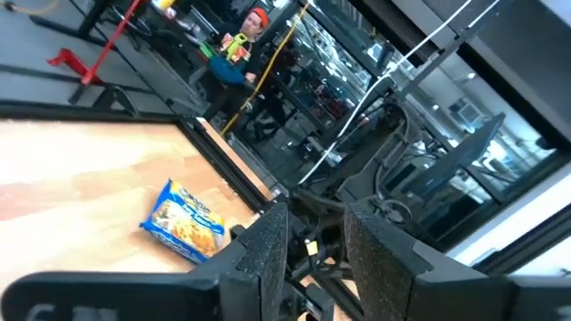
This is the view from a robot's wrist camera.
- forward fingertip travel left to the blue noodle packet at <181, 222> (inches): 11
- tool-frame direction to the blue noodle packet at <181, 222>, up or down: down
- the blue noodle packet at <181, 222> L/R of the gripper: left
